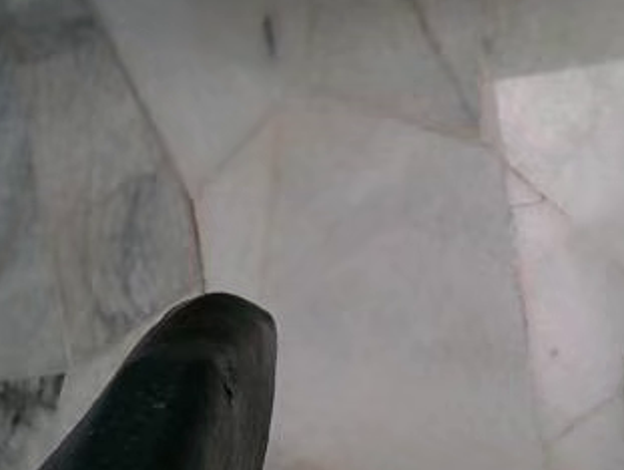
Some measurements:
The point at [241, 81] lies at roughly 68.0 cm from the camera.
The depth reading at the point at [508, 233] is 60.4 cm.
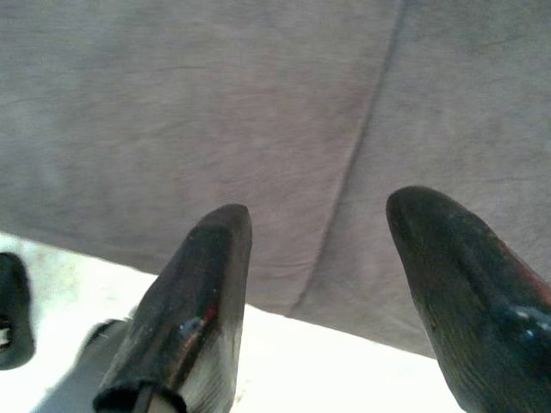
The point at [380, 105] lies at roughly 22.1 cm from the camera.
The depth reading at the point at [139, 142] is 19.9 cm.
